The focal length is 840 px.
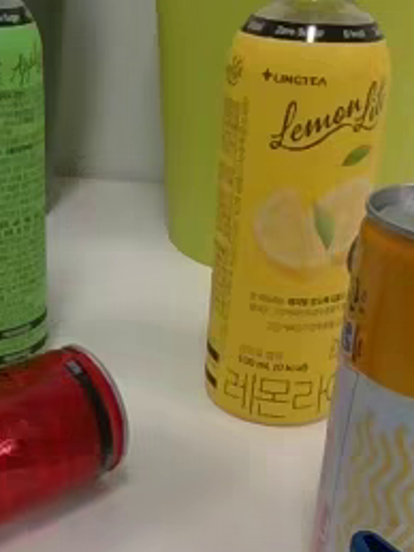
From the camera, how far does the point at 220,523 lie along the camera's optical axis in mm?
309

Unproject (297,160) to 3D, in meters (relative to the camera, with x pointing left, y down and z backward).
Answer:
(-0.033, -0.043, -0.320)

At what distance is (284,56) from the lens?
310mm

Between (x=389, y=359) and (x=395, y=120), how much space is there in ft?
0.979

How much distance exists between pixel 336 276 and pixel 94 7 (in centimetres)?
38.1

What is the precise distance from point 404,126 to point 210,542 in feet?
0.975

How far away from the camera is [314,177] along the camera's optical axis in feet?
1.059

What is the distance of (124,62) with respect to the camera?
65.1 cm

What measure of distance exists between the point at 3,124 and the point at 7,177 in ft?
0.075

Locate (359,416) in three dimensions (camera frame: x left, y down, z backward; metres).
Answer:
(-0.043, 0.040, -0.241)

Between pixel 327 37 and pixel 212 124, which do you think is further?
pixel 212 124

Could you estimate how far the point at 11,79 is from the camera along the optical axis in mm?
338

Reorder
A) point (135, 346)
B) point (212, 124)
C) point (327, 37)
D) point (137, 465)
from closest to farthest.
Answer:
point (327, 37)
point (137, 465)
point (135, 346)
point (212, 124)

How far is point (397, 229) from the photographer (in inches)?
8.60

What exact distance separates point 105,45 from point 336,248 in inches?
14.72

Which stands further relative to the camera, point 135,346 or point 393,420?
point 135,346

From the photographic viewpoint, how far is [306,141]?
0.317 meters

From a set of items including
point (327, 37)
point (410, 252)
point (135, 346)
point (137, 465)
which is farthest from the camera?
point (135, 346)

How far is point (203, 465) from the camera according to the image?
34.1 centimetres

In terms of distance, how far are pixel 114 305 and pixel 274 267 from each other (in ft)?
0.523

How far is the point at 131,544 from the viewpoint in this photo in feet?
0.964

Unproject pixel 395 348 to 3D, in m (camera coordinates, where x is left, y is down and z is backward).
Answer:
(-0.050, 0.019, -0.226)
